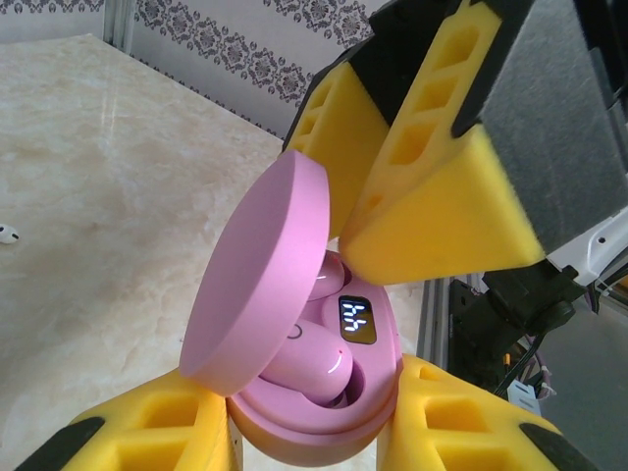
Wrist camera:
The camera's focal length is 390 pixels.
I need to know which of the lit display located at 356,320 and the pink charging case located at 295,432 is farther from the camera. Answer: The lit display.
Does the camera see the lid located at 261,280 at a greater distance than pixel 161,239? Answer: No.
Which is nearest the camera out of pixel 156,366 and pixel 261,354? Answer: Pixel 261,354.
How far does the camera sit from pixel 467,171? Give it in millimetres. Answer: 69 millimeters.
State how much farther from the camera pixel 122,255 is than pixel 514,15. Give it in millimetres. Answer: 301 millimeters.
Tell me how far into the scene pixel 331,353 sits, measured from the camera. Give it in millimetres. Answer: 75 millimeters.
